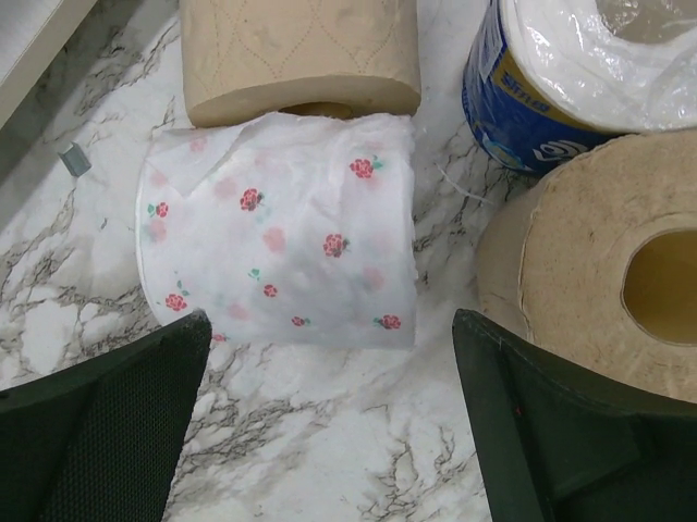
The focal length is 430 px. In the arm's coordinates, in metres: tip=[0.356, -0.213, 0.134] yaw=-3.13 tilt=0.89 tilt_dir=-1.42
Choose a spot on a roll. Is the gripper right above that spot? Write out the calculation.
Roll: pixel (340, 59)
Where the gripper would land: (340, 314)
Error right in the image ~ 0.001 m
Error up in the image ~ 0.098 m
Image right, in the arm's axes = (cos(yaw), sin(yaw)) = (cos(-3.13), sin(-3.13)) = (-1.000, -0.012)
Image up, in the arm's axes = (-sin(yaw), cos(yaw)) = (0.012, -1.000)
Move = error right * image right + error up * image up = 0.001 * (-1.000, -0.012) + 0.098 * (0.012, -1.000) = (0.000, -0.098) m
Target = tip + move = (0.356, -0.213) + (0.000, -0.098) = (0.356, -0.311) m
Distance to move = sqrt(0.000**2 + (-0.098)**2) = 0.098 m
Lined up (within 0.02 m)? 0.098 >= 0.02, so no
